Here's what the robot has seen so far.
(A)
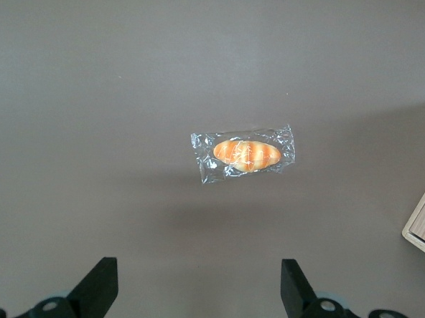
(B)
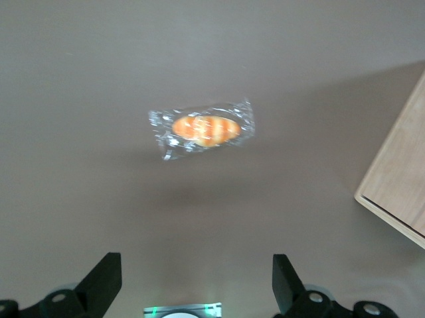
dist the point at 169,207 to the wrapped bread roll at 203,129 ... 18.4 centimetres
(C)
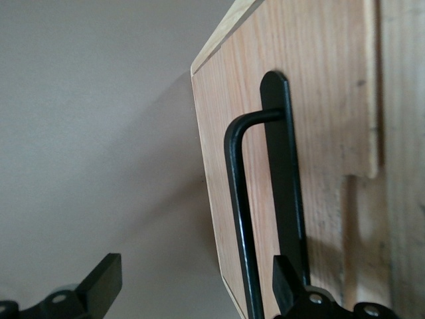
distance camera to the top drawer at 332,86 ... 11.2 centimetres
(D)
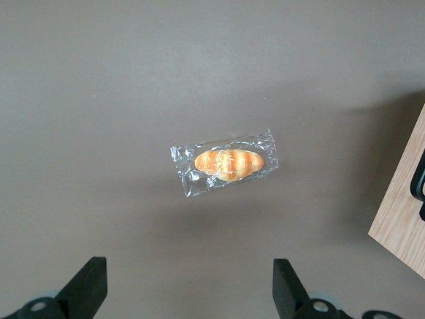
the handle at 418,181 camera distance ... 33.5 centimetres
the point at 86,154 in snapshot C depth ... 34.1 centimetres
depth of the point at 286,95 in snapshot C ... 14.2 centimetres
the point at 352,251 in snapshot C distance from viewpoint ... 12.2 centimetres
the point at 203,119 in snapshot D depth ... 53.8 centimetres
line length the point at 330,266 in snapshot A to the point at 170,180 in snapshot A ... 38.8 centimetres
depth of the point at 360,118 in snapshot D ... 55.1 centimetres
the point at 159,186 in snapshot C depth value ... 37.1 centimetres
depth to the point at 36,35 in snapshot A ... 51.8 centimetres
